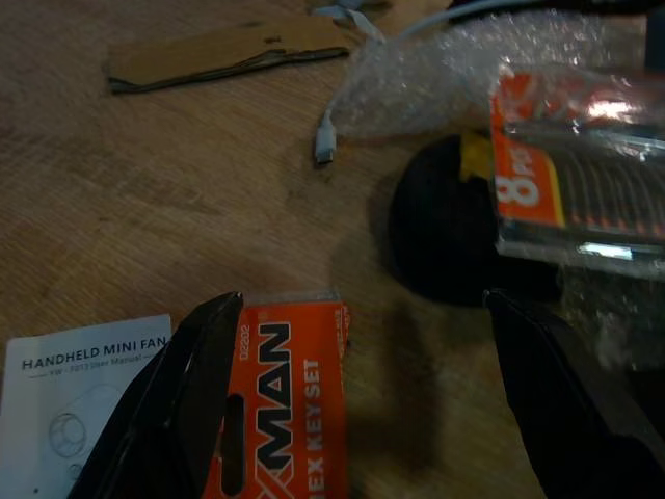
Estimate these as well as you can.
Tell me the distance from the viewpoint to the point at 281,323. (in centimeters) The depth is 14.3cm.
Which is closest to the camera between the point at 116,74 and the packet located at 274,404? Closer: the packet located at 274,404
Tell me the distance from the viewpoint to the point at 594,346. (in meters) Approximately 0.121m.
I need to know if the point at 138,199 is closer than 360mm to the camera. yes
